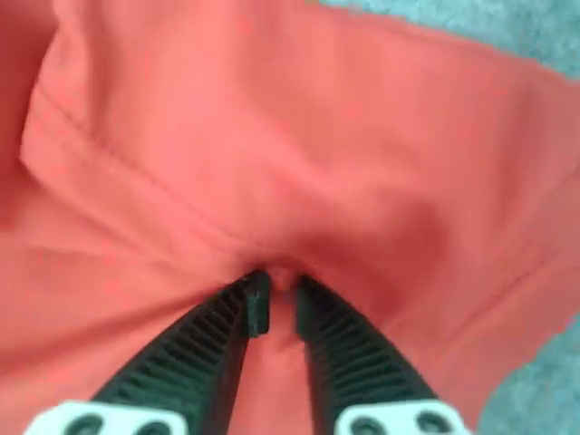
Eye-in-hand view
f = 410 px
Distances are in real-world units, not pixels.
Going straight from point 294,404 to point 445,311 covers fifty-five millimetres.
The vector from point 182,61 to point 342,197 has a length of fifty-six millimetres.
The distance from the camera to point 217,172 is one hundred fourteen millimetres.
The camera sees point 182,61 at a depth of one hundred ten millimetres.
From where the picture was taken, point 445,311 is about one hundred twenty-two millimetres away.
From point 217,172 to point 446,318 it is eighty millimetres.
Along the camera's viewing axis, point 294,404 is one hundred thirty millimetres out.
